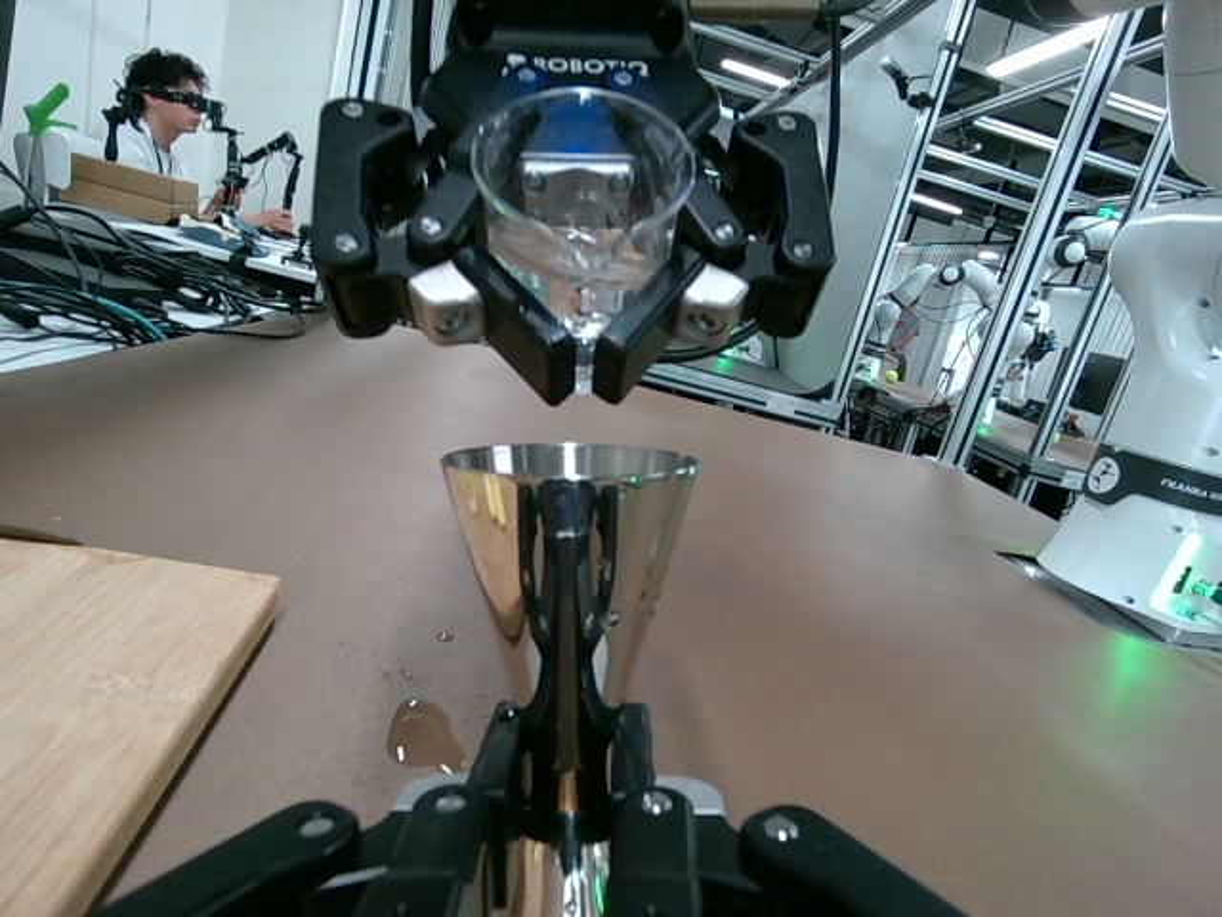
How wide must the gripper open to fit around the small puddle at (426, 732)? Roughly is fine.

1 inch

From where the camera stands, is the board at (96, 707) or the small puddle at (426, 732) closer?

the board

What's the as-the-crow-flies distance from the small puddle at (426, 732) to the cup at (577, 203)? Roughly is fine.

8 inches

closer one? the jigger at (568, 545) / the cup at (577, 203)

the jigger

